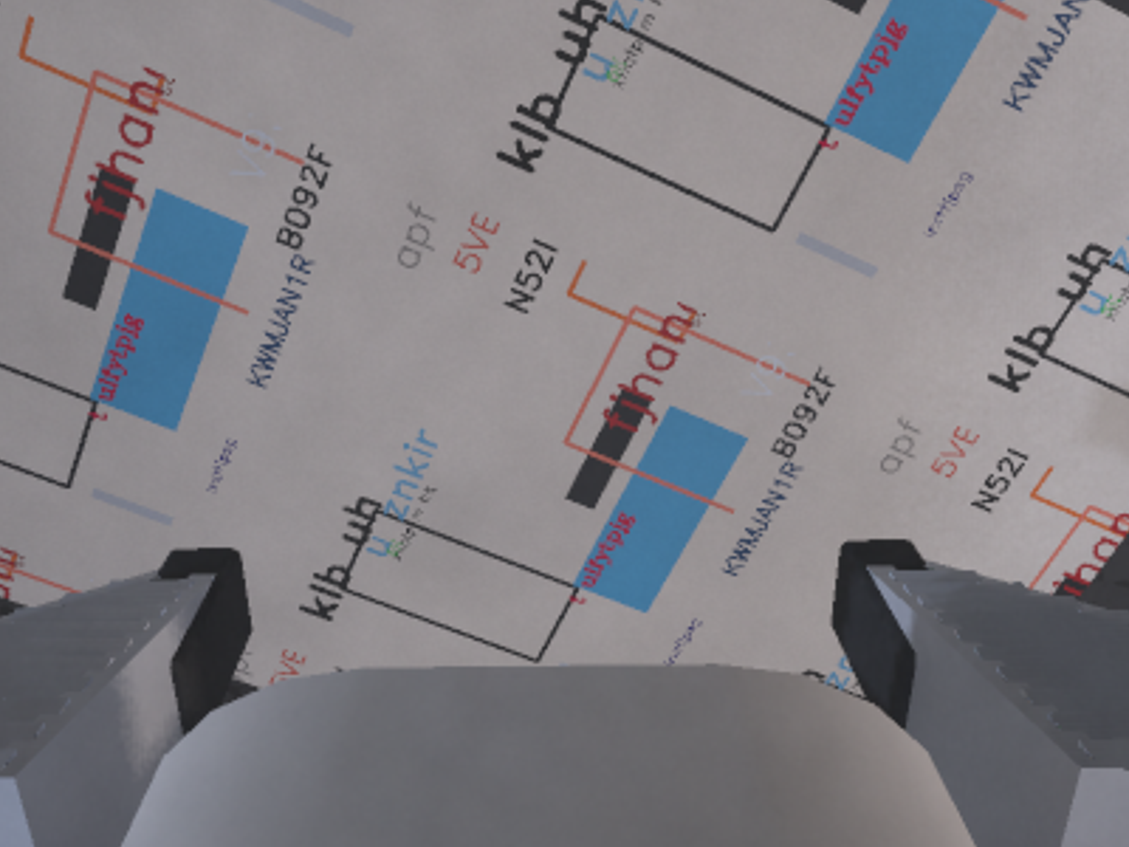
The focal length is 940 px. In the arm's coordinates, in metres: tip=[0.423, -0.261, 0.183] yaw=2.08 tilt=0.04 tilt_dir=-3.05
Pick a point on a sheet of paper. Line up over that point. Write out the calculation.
Sheet of paper: at (450, 187)
Going straight down, the gripper lands at: (528, 321)
Offset right in the image ≈ -0.015 m
Offset up in the image ≈ 0.028 m
Image right, in the arm's axes = (cos(yaw), sin(yaw)) = (cos(2.08), sin(2.08)) = (-0.487, 0.873)
Image up, in the arm's axes = (-sin(yaw), cos(yaw)) = (-0.873, -0.487)
Move = offset right * image right + offset up * image up = -0.015 * (-0.487, 0.873) + 0.028 * (-0.873, -0.487) = (-0.017, -0.027) m
Goal = tip + move = (0.423, -0.261) + (-0.017, -0.027) = (0.406, -0.288) m
Distance to move = sqrt((-0.017)^2 + (-0.027)^2) = 0.032 m
Lined up before the move (within 0.02 m)? 0.032 >= 0.02, so no
